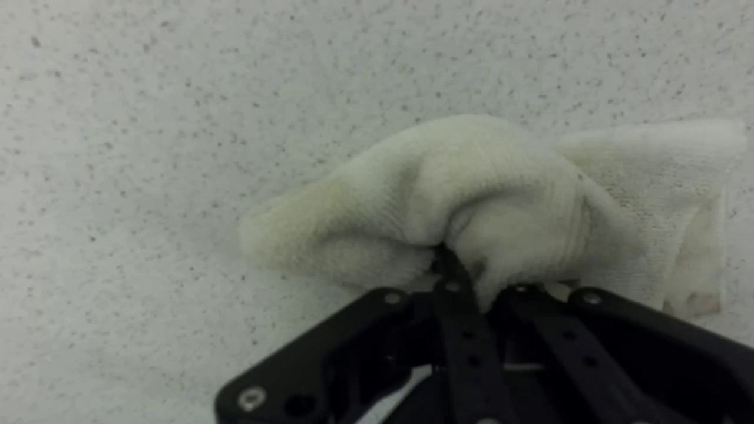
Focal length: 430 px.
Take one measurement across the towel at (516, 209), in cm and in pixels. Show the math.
Real size ~ 17.7 cm
Edges: (273, 198), (725, 220)
Apparent size = sqrt((725 - 273)**2 + (220 - 198)**2) = 453 px
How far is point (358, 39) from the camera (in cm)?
13.8
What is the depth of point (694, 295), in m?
0.18
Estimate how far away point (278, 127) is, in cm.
14.9
